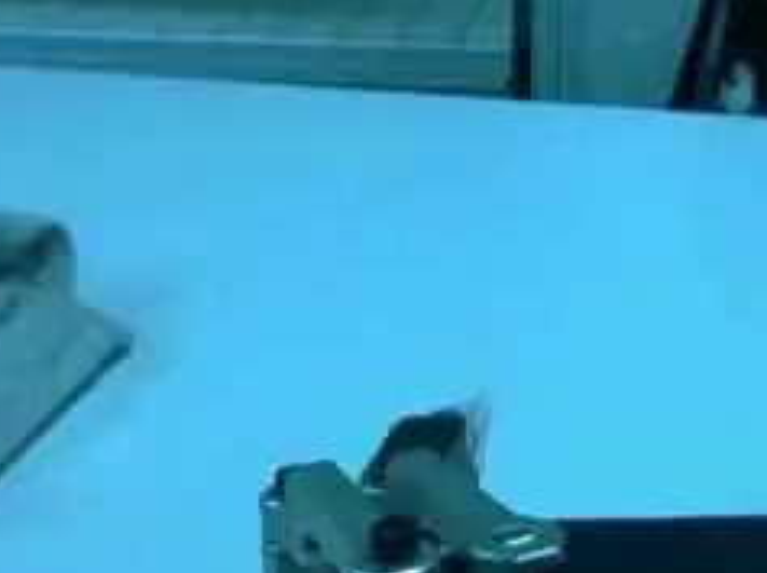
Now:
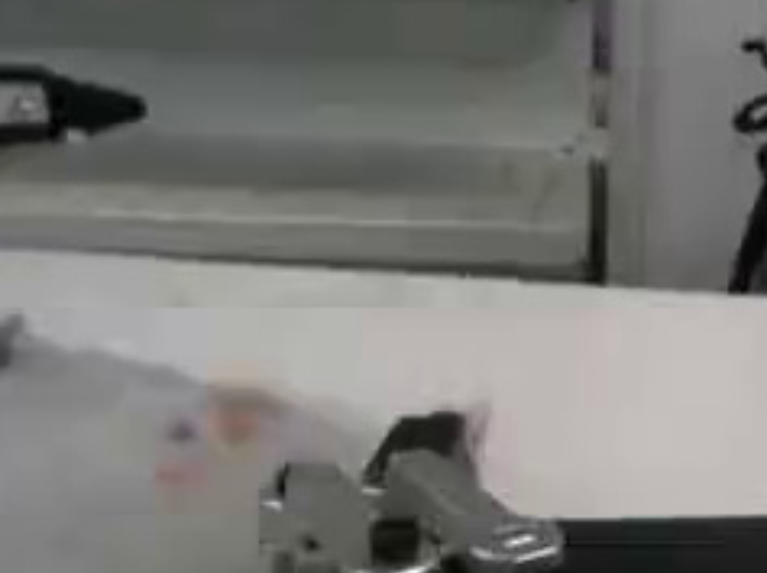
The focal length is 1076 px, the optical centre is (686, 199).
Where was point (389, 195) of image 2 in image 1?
[305, 15]
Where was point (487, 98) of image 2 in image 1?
out of view
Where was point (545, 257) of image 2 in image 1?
[468, 79]
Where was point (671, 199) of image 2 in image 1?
[607, 26]
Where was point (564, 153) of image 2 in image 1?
out of view
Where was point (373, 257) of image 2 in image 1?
[287, 78]
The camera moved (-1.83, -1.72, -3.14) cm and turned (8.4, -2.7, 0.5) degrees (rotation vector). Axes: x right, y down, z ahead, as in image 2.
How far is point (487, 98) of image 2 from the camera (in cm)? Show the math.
Match in image 1: out of view, so can't triangulate
Estimated depth ≈ 142.3 cm
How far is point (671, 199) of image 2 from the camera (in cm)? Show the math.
Match in image 1: (607, 26)
Lens distortion: small
With the camera's turn undone = (607, 26) rotated by (-8.4, 2.7, -0.5) degrees = (658, 186)
Disparity in x = 658 - 671 = -13 px
Pixels from centre = 658 - 686 = -28 px
Depth = (focal length × move right - pixels from centre × move ahead) / disparity = (1076 × (-1.83) - (-28) × (-3.14)) / (-13) = (-1969.08 - 87.92) / (-13) = -2057 / (-13) = 158.2 cm
